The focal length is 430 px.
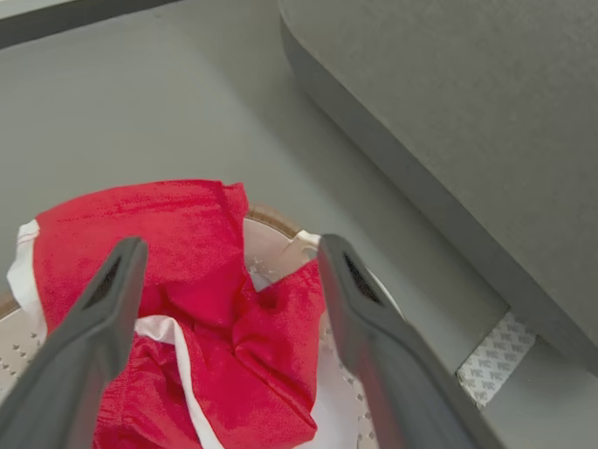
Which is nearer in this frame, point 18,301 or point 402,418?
point 402,418

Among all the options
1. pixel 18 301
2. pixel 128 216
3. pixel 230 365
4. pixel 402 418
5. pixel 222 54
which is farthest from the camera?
pixel 222 54

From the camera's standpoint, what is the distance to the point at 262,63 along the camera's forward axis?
59.3 centimetres

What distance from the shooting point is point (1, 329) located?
219 mm

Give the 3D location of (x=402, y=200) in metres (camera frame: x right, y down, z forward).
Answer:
(0.122, -0.029, 0.545)

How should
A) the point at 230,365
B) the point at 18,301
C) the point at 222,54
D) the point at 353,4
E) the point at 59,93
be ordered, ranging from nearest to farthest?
the point at 18,301, the point at 230,365, the point at 353,4, the point at 59,93, the point at 222,54

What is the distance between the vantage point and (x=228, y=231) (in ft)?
0.943

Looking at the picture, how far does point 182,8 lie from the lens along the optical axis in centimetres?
60.1

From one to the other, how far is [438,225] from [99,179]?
36.5 cm

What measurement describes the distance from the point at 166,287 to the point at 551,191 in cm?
29.8

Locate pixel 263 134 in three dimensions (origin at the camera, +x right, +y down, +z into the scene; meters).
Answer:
(-0.045, -0.112, 0.531)

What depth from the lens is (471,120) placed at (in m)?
0.375

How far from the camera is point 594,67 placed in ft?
0.997

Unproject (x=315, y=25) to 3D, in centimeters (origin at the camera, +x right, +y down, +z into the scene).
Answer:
(1.7, -20.4, 44.2)

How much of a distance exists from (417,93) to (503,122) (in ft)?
0.249

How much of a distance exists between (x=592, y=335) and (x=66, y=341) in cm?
44.0

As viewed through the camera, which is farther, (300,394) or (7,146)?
(7,146)

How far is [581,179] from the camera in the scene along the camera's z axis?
339mm

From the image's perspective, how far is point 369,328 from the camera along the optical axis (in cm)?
8.1

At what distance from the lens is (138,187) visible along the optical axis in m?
0.264

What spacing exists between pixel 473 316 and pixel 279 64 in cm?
40.3

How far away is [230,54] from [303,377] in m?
0.454

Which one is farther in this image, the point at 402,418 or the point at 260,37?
the point at 260,37
